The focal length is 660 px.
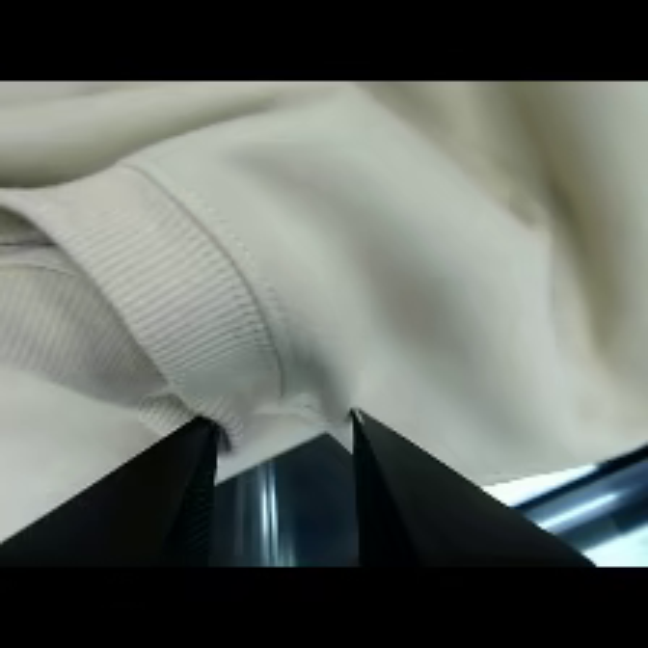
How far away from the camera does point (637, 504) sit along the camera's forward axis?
0.20 metres
